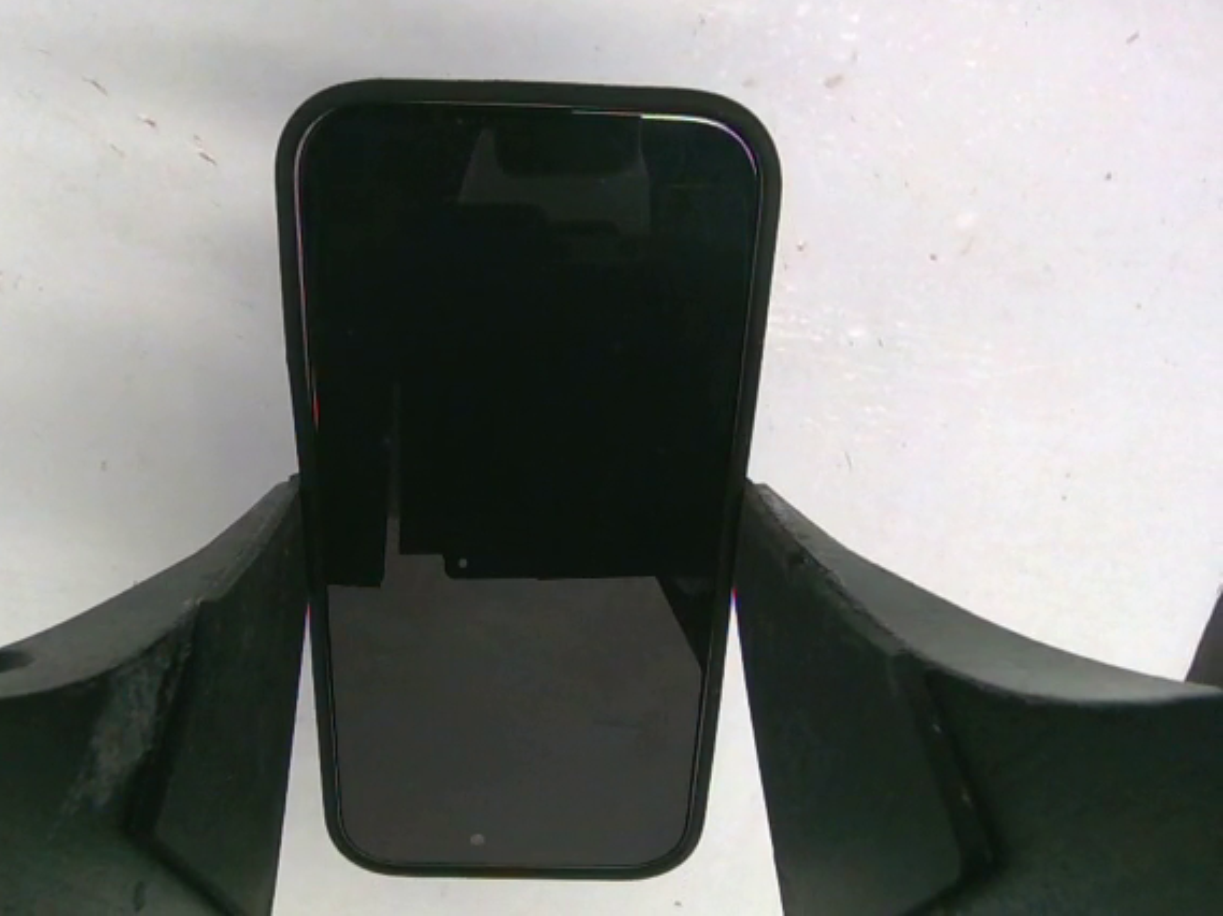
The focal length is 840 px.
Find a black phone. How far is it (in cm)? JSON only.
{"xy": [525, 489], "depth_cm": 13.9}
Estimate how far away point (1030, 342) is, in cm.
21.1
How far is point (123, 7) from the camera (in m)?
0.199
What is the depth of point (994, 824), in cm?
6.3
